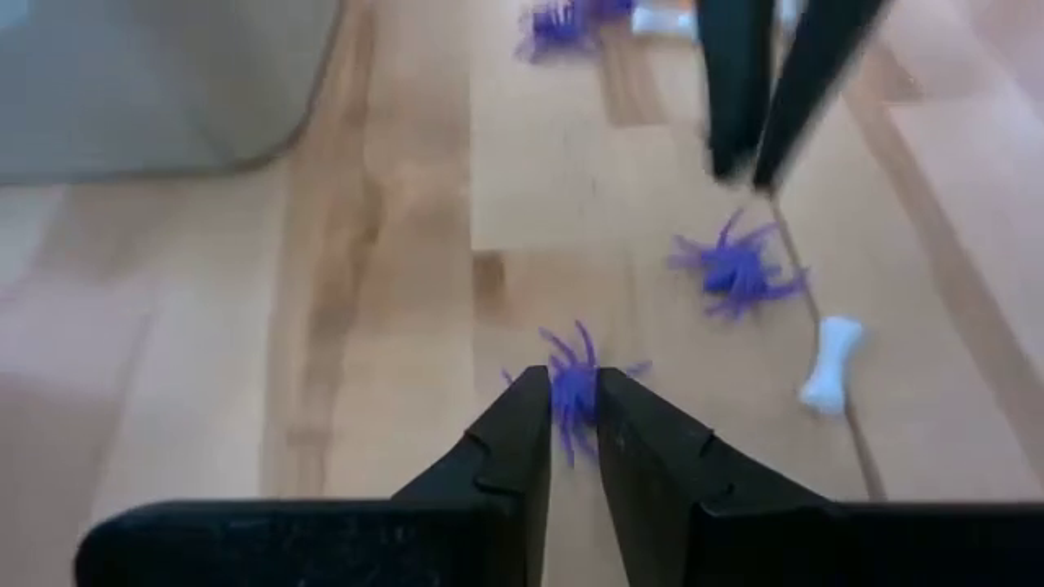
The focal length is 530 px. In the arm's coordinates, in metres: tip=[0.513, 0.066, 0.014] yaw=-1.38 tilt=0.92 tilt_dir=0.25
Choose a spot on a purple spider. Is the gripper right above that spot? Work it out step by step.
Purple spider: pixel (571, 382)
Spot straight below the gripper: (575, 416)
Error right in the image ~ 0.000 m
Error up in the image ~ 0.009 m
Image right, in the arm's axes = (cos(yaw), sin(yaw)) = (cos(-1.38), sin(-1.38)) = (0.190, -0.982)
Image up, in the arm's axes = (-sin(yaw), cos(yaw)) = (0.982, 0.190)
Move = error right * image right + error up * image up = 0.000 * (0.190, -0.982) + 0.009 * (0.982, 0.190) = (0.009, 0.002) m
Target = tip + move = (0.513, 0.066) + (0.009, 0.002) = (0.522, 0.068) m
Distance to move = sqrt(0.009**2 + 0.002**2) = 0.009 m
Lined up (within 0.02 m)? 0.009 < 0.02, so yes
